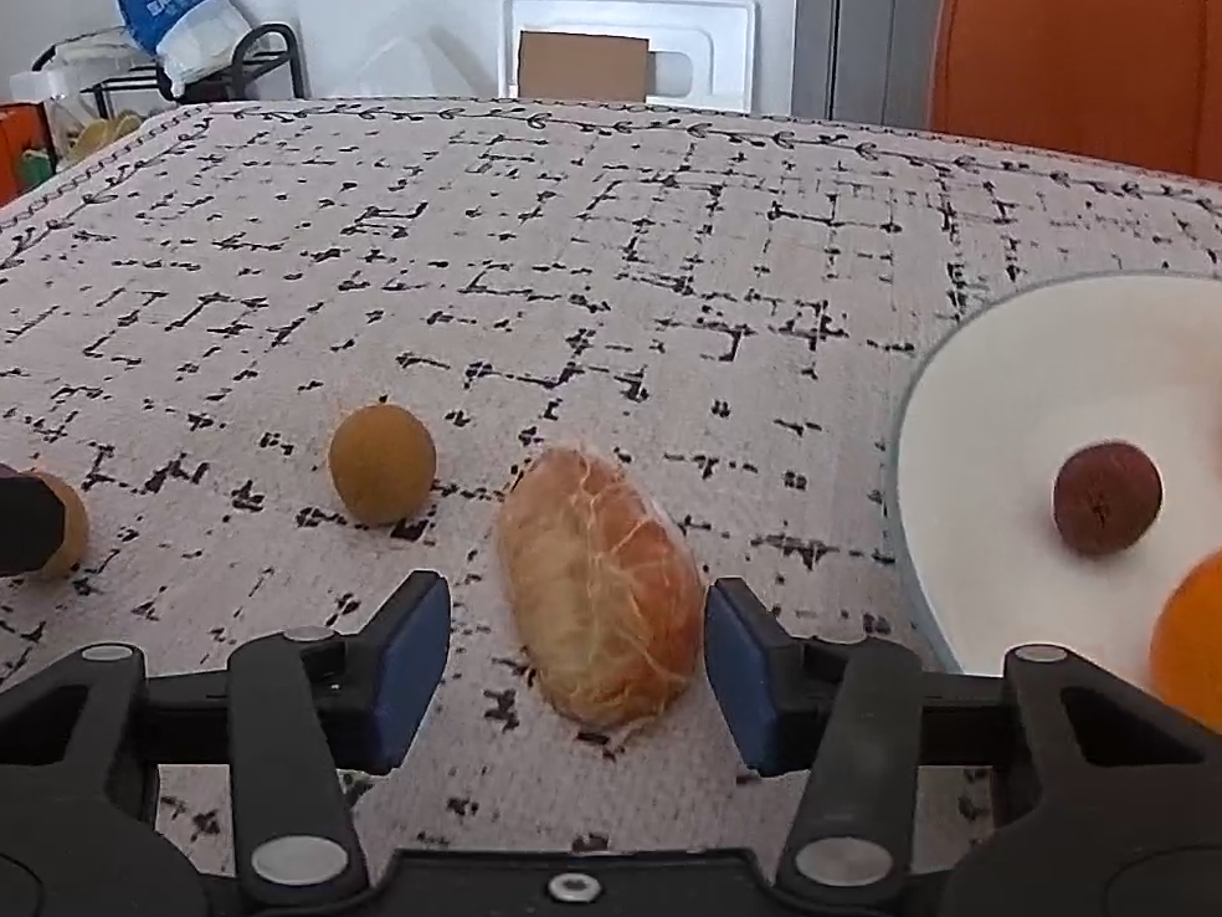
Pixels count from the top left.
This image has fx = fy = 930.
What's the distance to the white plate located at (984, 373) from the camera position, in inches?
7.8 in.

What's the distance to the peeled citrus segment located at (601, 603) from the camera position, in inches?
6.8 in.

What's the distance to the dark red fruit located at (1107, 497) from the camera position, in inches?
6.9 in.

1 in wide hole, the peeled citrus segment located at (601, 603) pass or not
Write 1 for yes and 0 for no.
0

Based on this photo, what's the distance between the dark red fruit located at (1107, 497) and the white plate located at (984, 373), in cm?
4.1 cm.

